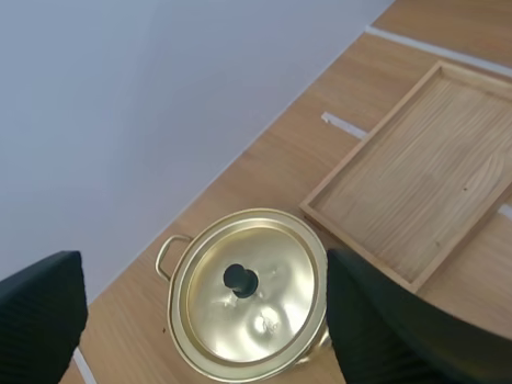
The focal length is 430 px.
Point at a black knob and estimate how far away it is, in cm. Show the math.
Position in the image: (239, 279)
Endpoints: (228, 267), (253, 293)
Apparent size = √((253 − 228)² + (293 − 267)²) = 36 px
True size ≈ 3.4 cm
Distance = focal length × true size ÷ apparent size = 430 × 3.4 ÷ 36 = 40.6 cm
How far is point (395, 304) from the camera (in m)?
0.079
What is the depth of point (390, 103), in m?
0.558
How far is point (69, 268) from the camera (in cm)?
10.6
